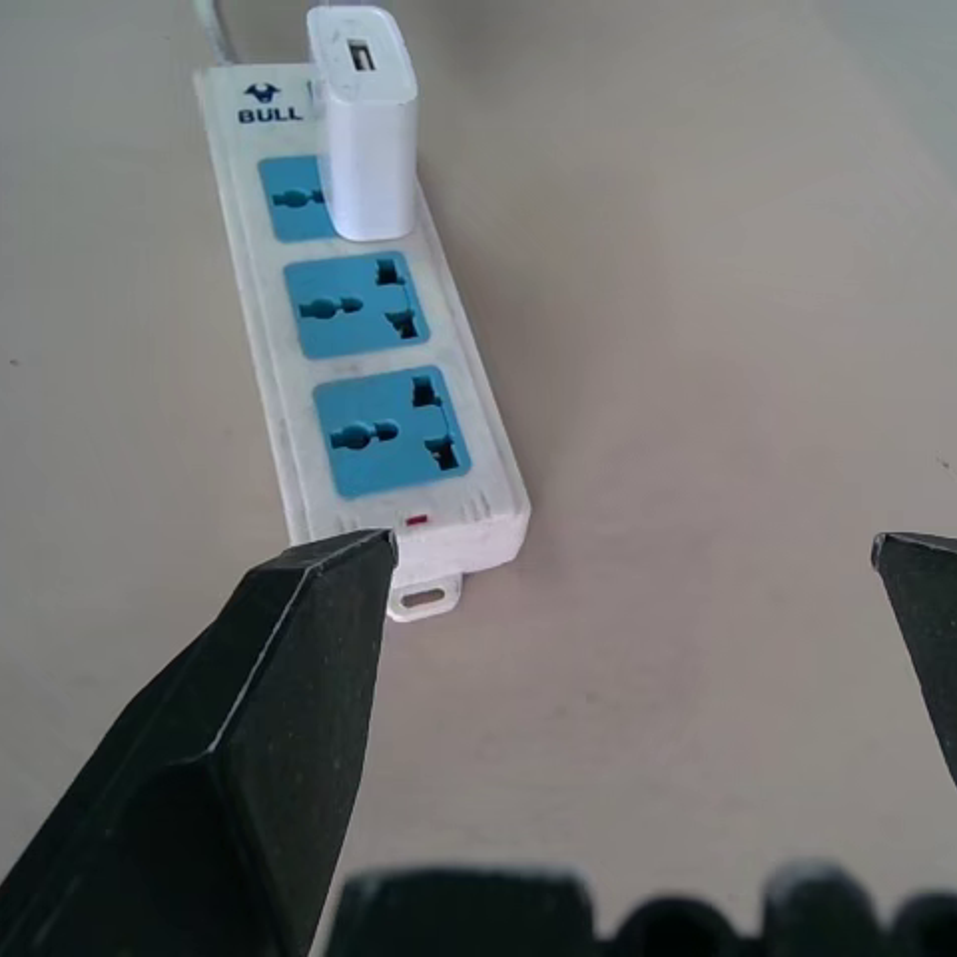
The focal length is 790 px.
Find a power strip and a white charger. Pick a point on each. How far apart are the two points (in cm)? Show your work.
Power strip: at (387, 429), depth: about 20.4 cm
White charger: at (365, 78), depth: about 19.7 cm
Gap in the image plane: about 8.8 cm
Depth gap = 20.4 - 19.7 = 0.7 cm
Total distance = sqrt(gap in the image plane^2 + depth gap^2) = sqrt(8.8^2 + 0.7^2) = 8.8 cm
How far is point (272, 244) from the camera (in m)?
0.219
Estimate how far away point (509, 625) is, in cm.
21.7
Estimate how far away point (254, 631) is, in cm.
6.9
